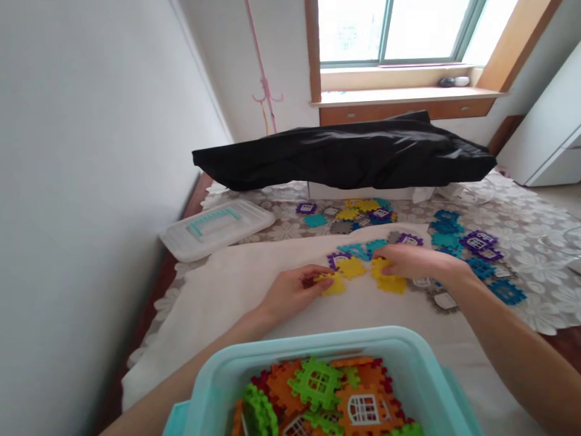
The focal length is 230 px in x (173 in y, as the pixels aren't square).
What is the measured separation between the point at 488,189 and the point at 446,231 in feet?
1.02

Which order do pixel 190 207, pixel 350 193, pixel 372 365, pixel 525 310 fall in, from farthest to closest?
pixel 190 207 > pixel 350 193 > pixel 525 310 > pixel 372 365

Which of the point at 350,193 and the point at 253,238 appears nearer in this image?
the point at 253,238

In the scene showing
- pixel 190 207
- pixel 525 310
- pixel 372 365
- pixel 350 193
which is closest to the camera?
pixel 372 365

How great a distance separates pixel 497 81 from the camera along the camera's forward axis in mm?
1634

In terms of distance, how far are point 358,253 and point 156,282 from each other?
41.5 centimetres

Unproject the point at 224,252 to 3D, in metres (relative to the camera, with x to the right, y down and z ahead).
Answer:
(-0.138, 0.100, 0.520)

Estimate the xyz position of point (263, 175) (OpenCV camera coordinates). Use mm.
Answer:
(-65, -141, 594)

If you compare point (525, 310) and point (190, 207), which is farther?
point (190, 207)

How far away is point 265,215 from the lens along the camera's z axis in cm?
60.2

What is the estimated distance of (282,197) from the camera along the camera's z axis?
697 millimetres

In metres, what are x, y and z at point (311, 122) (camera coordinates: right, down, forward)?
(0.158, -0.929, 1.699)

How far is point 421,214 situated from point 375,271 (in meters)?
0.28

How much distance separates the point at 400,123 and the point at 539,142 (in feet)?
6.80

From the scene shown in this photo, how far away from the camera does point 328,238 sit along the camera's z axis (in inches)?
20.23

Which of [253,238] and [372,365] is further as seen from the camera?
[253,238]

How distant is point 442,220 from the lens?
534mm

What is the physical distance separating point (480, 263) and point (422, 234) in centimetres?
13.4

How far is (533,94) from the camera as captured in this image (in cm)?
155.3

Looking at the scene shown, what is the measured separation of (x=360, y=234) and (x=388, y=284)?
16.0 cm

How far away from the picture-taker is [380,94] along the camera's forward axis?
1.73 meters

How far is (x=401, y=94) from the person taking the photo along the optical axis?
5.611 ft

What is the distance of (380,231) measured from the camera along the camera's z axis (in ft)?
1.67
